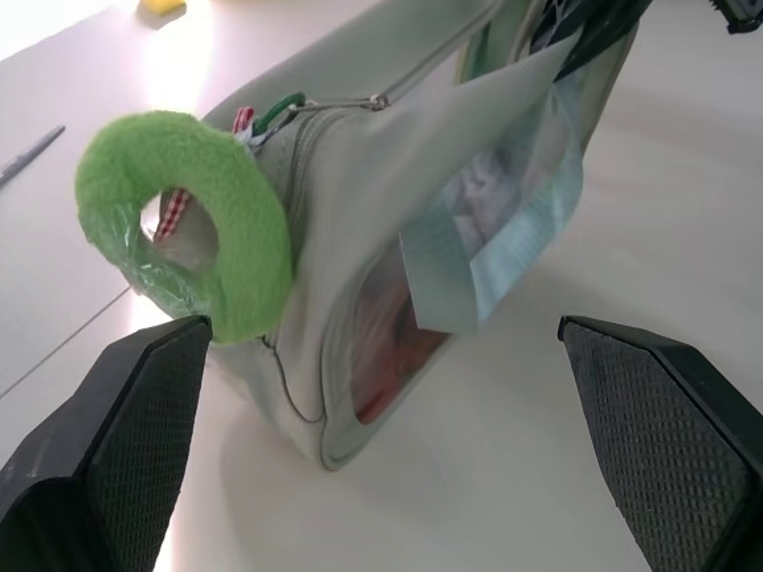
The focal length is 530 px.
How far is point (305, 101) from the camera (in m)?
0.186
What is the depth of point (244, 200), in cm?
16.2
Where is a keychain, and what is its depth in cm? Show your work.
Location: (247, 223)
Opposite edges: (101, 128), (282, 309)
Apparent span = √((282 − 101)² + (309 − 128)²) = 256 px
Real span ≈ 8.0 cm
Depth = focal length × real span / apparent span = 530 × 8.0 / 256 = 16.6 cm
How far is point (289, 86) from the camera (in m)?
0.198
